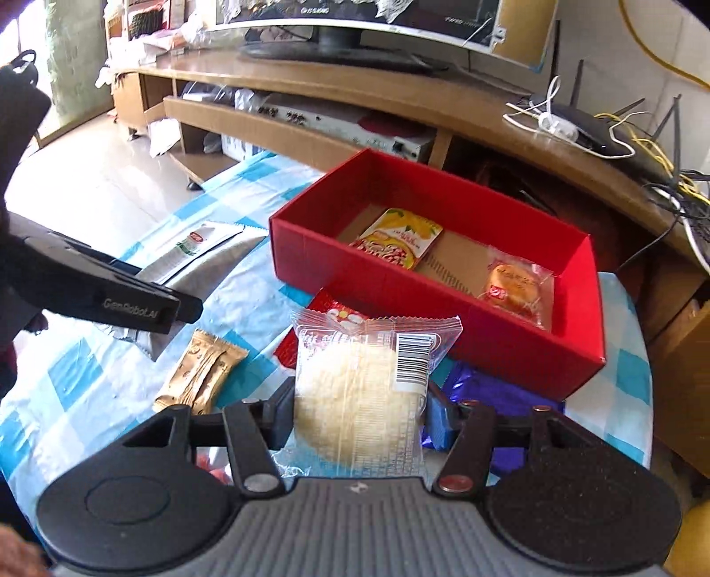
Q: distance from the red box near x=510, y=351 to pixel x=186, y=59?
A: 39.0 inches.
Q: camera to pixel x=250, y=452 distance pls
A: 2.6 inches.
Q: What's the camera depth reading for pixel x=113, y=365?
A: 8.8 inches.
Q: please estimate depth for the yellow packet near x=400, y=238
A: 13.2 inches.
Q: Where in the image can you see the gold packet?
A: x=204, y=373
